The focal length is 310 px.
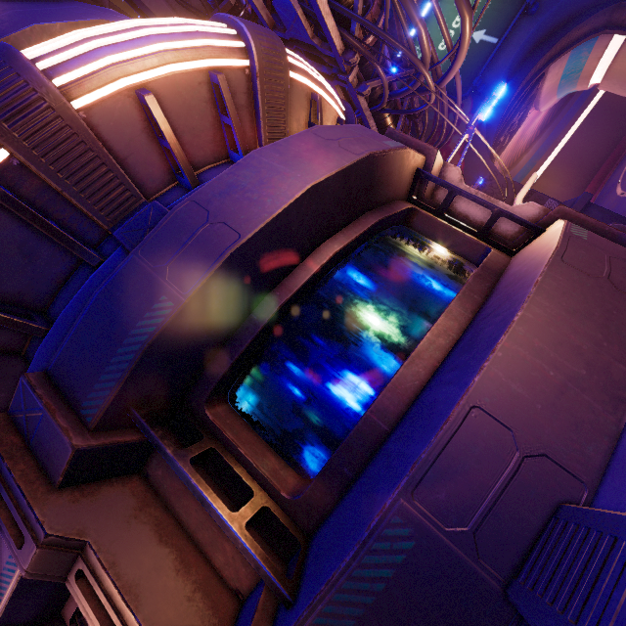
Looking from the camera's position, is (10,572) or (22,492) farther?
(10,572)

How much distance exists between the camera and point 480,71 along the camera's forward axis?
19.8 meters

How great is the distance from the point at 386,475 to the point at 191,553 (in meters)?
1.57

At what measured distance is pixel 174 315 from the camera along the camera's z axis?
2.10 meters

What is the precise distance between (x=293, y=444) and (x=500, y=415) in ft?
4.98

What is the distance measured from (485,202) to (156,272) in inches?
136

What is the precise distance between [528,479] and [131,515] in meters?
2.48

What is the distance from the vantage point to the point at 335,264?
2.94m

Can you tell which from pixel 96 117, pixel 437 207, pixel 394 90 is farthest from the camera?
pixel 394 90

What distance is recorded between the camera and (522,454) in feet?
4.95

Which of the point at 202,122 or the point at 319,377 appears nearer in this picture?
the point at 319,377

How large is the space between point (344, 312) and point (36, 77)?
2.79 meters

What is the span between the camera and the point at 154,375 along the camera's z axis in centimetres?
223

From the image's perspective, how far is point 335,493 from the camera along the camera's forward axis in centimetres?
207

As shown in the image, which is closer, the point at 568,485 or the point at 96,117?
the point at 568,485

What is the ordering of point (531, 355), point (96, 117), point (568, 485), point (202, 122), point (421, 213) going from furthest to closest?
point (421, 213), point (202, 122), point (96, 117), point (531, 355), point (568, 485)

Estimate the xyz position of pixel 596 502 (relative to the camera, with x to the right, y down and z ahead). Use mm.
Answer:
(1253, 837, 1385)

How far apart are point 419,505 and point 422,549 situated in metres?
0.18

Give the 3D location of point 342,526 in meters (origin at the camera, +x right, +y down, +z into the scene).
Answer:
(0.17, 1.21, 1.77)

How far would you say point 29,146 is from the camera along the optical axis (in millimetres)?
2248

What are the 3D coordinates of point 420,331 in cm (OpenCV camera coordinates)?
(89, 15, 261)

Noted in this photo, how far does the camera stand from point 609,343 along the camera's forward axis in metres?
1.77

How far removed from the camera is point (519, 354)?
1735 millimetres
